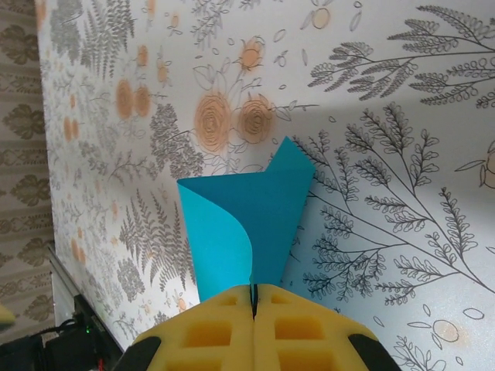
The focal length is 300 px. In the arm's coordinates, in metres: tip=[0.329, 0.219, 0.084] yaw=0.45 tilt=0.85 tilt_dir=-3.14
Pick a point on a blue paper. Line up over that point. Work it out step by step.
Blue paper: pixel (268, 200)
Spot straight below the gripper: (360, 246)
Error right in the picture ≈ -0.026 m
Error up in the picture ≈ 0.024 m
Picture right, in the arm's axes = (cos(yaw), sin(yaw)) = (cos(0.45), sin(0.45)) = (0.900, 0.435)
Picture up, in the arm's axes = (-sin(yaw), cos(yaw)) = (-0.435, 0.900)
Move = error right * picture right + error up * picture up = -0.026 * (0.900, 0.435) + 0.024 * (-0.435, 0.900) = (-0.034, 0.010) m
New position = tip + move = (0.329, 0.219) + (-0.034, 0.010) = (0.295, 0.229) m
Length of the move = sqrt((-0.034)^2 + 0.010^2) = 0.035 m
Lined up already (within 0.02 m)? 0.035 >= 0.02, so no
